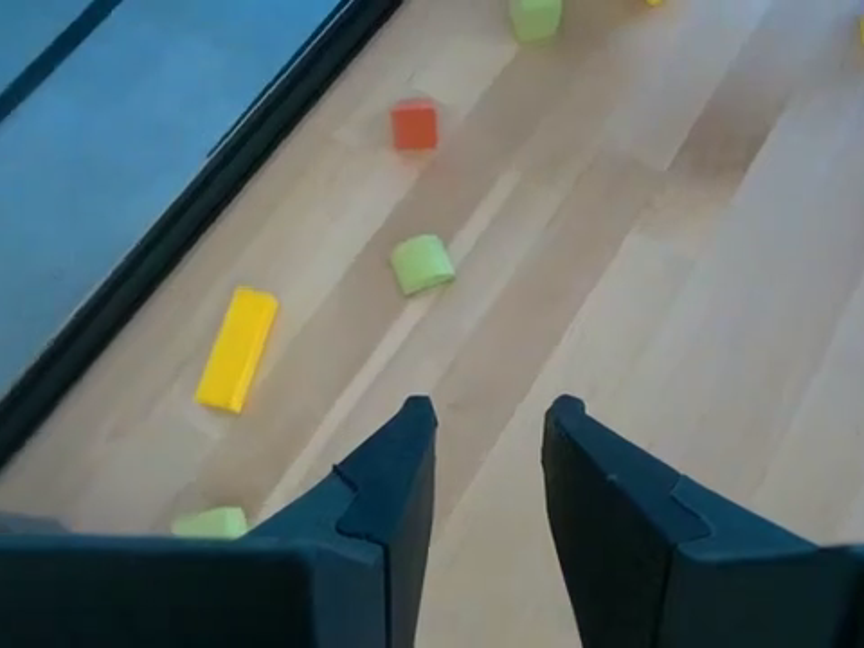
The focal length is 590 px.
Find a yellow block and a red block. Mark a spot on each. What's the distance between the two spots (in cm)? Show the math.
Yellow block: at (238, 350), depth: about 36.1 cm
Red block: at (414, 114), depth: about 39.3 cm
Gap in the image plane: about 19.2 cm
Depth gap = 39.3 - 36.1 = 3.2 cm
Distance = sqrt(gap in the image plane^2 + depth gap^2) = sqrt(19.2^2 + 3.2^2) = 19.5 cm
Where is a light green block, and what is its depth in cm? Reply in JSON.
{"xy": [542, 29], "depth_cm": 44.9}
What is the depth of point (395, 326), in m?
0.376
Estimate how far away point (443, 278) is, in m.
0.377
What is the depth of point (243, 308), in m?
0.370
